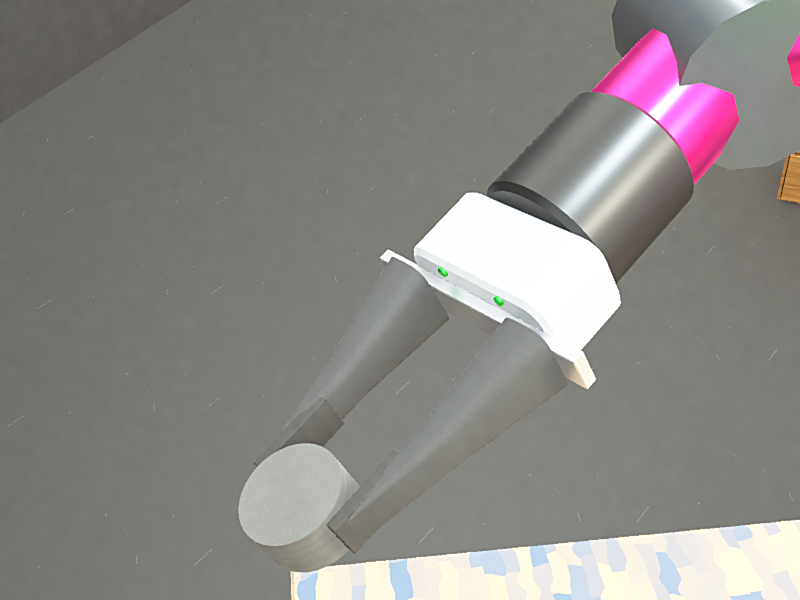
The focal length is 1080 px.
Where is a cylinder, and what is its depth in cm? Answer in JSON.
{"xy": [296, 506], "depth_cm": 41.5}
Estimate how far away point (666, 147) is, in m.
0.447
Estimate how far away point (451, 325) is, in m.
2.178
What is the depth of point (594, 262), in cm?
42.6
